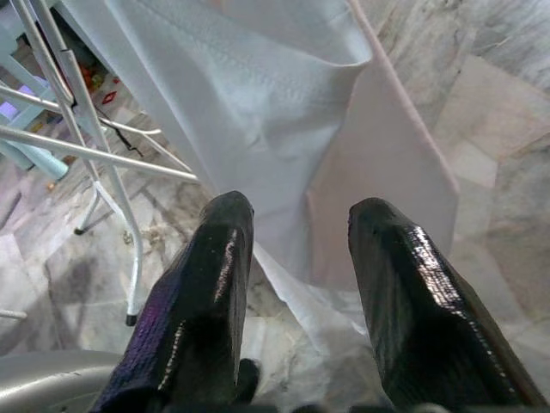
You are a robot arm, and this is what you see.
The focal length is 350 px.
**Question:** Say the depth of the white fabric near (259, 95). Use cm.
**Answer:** The camera is 14.8 cm from the white fabric near (259, 95).

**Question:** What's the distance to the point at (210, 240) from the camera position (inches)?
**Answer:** Its depth is about 2.7 in.

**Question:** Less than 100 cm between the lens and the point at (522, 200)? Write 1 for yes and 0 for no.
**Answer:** 1

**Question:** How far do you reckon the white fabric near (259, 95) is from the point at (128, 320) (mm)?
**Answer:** 906 mm or so.

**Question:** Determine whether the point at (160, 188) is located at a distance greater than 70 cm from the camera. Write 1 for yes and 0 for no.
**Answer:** 1

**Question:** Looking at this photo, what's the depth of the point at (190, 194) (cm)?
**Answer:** Depth: 110.2 cm.

